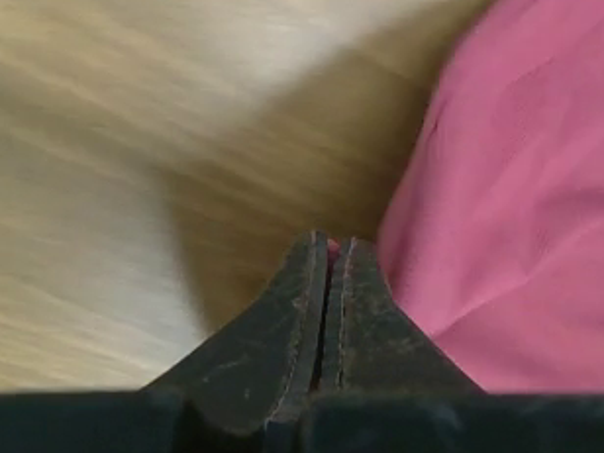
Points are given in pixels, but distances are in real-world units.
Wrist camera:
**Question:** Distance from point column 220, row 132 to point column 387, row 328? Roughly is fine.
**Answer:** approximately 0.14 m

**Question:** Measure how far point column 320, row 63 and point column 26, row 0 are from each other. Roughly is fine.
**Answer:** approximately 0.08 m

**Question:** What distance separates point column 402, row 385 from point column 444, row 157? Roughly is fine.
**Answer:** approximately 0.17 m

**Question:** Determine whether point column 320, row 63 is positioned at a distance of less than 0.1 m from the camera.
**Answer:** nope

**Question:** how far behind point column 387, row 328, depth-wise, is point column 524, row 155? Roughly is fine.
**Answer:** approximately 0.16 m

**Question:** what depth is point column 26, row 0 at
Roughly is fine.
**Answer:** approximately 0.20 m

